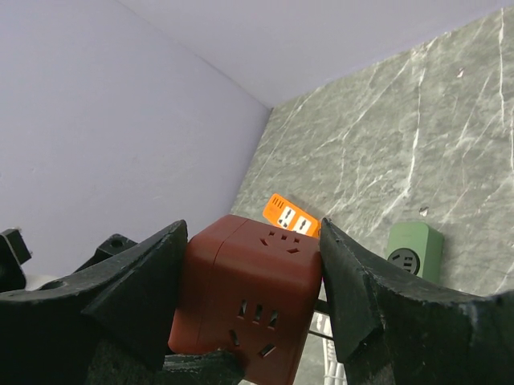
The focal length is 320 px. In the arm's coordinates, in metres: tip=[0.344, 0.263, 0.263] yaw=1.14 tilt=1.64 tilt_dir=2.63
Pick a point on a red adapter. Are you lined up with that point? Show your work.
Red adapter: at (250, 285)
Spot straight below the gripper: (251, 229)
Offset right in the image: about 0.006 m
Offset up in the image: about -0.032 m
Image right, in the arm's axes = (cos(yaw), sin(yaw)) = (cos(1.14), sin(1.14)) = (0.418, 0.909)
Image up, in the arm's axes = (-sin(yaw), cos(yaw)) = (-0.909, 0.418)
Move = offset right * image right + offset up * image up = 0.006 * (0.418, 0.909) + (-0.032) * (-0.909, 0.418) = (0.032, -0.008) m
Goal = tip + move = (0.344, 0.263) + (0.032, -0.008) = (0.376, 0.255) m
Distance to move = sqrt(0.032^2 + (-0.008)^2) = 0.033 m
Lined up (within 0.02 m)? 0.033 >= 0.02, so no
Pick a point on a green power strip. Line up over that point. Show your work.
Green power strip: at (414, 245)
Spot straight below the gripper: (251, 229)
Offset right in the image: about -0.016 m, after correcting for the viewing angle (in raw pixels, the point is right of the landing spot)
Offset up in the image: about 0.100 m, after correcting for the viewing angle (in raw pixels, the point is below the landing spot)
Image right, in the arm's axes = (cos(yaw), sin(yaw)) = (cos(1.14), sin(1.14)) = (0.418, 0.909)
Image up, in the arm's axes = (-sin(yaw), cos(yaw)) = (-0.909, 0.418)
Move = offset right * image right + offset up * image up = -0.016 * (0.418, 0.909) + 0.100 * (-0.909, 0.418) = (-0.098, 0.027) m
Goal = tip + move = (0.344, 0.263) + (-0.098, 0.027) = (0.246, 0.290) m
Distance to move = sqrt((-0.098)^2 + 0.027^2) = 0.102 m
Lined up to begin with (within 0.02 m)? 0.102 >= 0.02, so no
